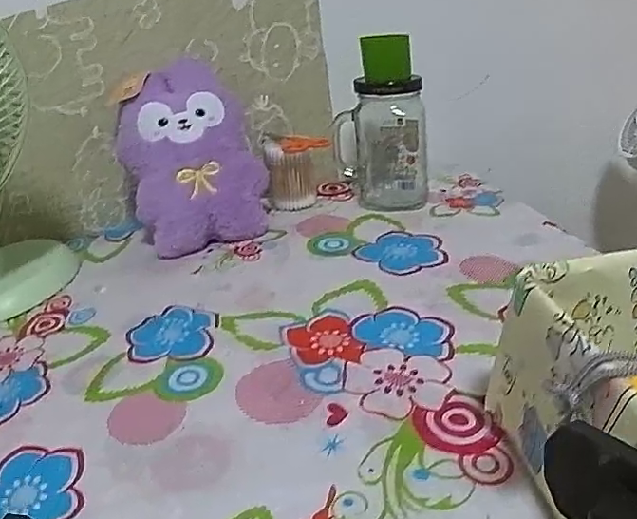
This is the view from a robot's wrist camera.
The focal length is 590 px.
Which lies at a shorter distance from the camera: the purple plush toy at (x=192, y=163) or the pale yellow cartoon-print box at (x=595, y=306)?
Answer:
The pale yellow cartoon-print box.
Please report the distance between the lens and the green lid at (x=385, y=59).
Answer:
0.578 meters.
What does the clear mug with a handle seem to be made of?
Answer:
Glass
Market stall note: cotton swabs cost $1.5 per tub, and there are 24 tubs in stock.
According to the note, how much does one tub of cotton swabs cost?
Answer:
$1.5
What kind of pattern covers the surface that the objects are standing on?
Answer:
Colourful flowers
From where this photo was taken, how far away is the flowered table at (x=187, y=449)?
Answer:
0.323 meters.
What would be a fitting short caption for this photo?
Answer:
Plush toy and jar on a table
